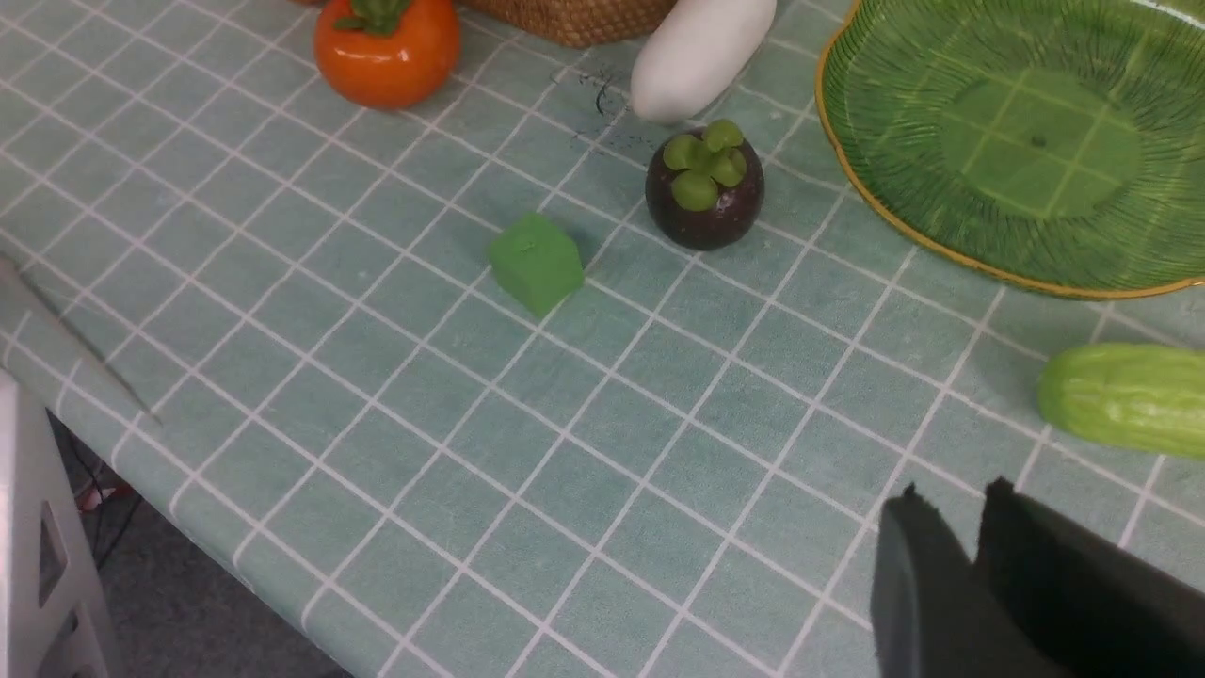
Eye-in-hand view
To grasp the green block at [533, 250], the gripper must open about 4.5 centimeters.
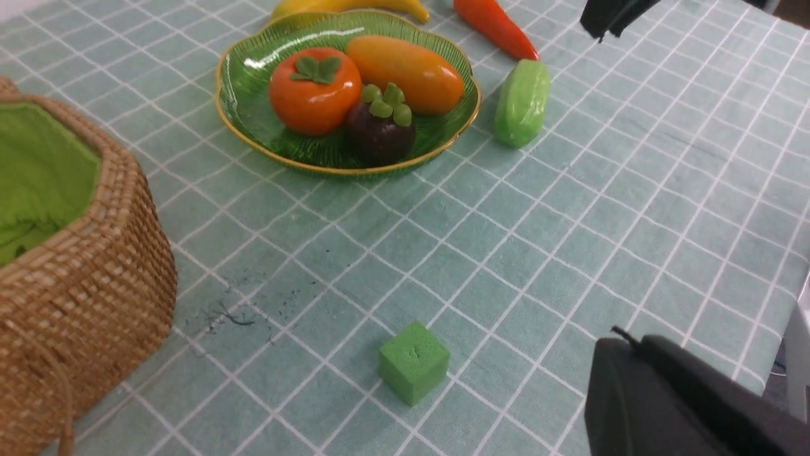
To grasp the cucumber at [527, 84], the gripper must open about 4.6 centimeters.
